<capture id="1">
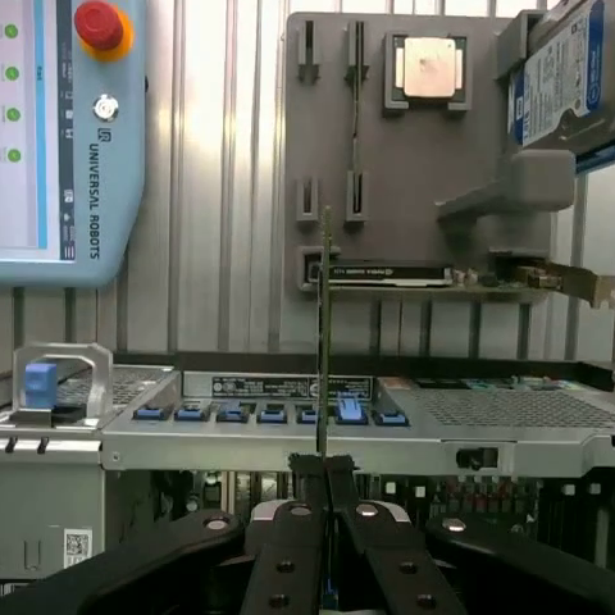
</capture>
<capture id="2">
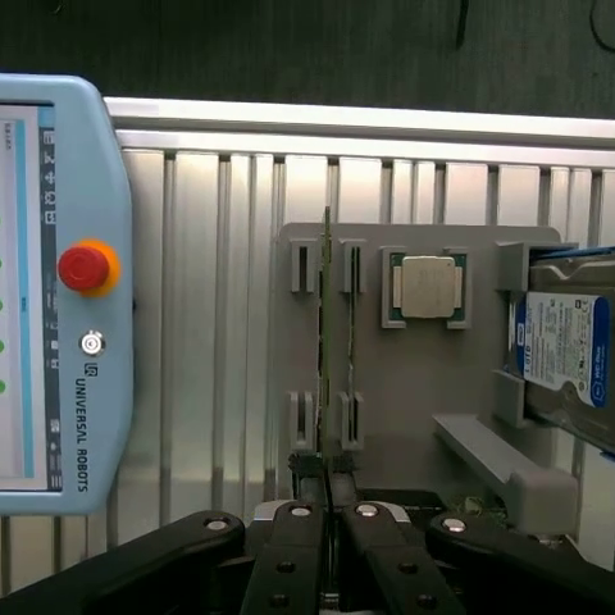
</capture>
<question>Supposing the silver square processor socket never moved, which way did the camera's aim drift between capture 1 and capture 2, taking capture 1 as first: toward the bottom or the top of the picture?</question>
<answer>the top</answer>
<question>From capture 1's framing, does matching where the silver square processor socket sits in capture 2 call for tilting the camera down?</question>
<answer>no</answer>
